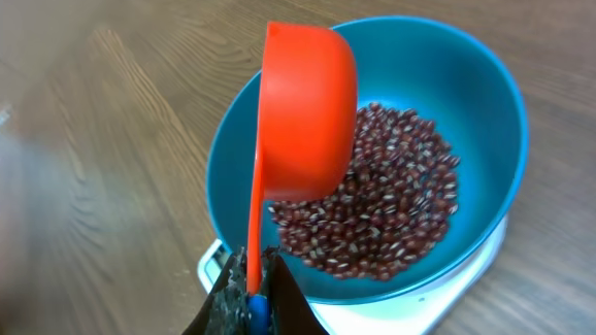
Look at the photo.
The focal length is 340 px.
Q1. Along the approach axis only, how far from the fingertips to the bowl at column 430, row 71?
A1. 13.5cm.

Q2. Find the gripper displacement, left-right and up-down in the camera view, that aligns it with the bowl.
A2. Right: 10.1cm, up: 2.9cm.

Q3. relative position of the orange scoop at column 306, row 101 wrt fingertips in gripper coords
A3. Right: 1.3cm, up: 4.2cm, forward: 2.5cm.

